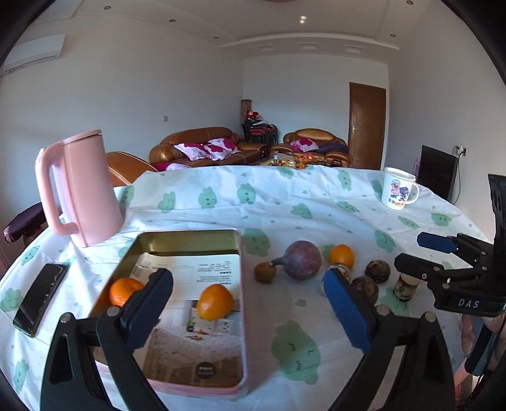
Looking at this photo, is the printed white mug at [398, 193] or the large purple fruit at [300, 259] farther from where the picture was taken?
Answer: That's the printed white mug.
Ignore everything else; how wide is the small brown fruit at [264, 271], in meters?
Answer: 0.027 meters or so.
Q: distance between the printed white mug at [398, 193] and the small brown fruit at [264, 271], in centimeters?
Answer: Just about 42.4 centimeters.
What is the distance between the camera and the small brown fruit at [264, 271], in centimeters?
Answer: Approximately 22.4 centimeters.
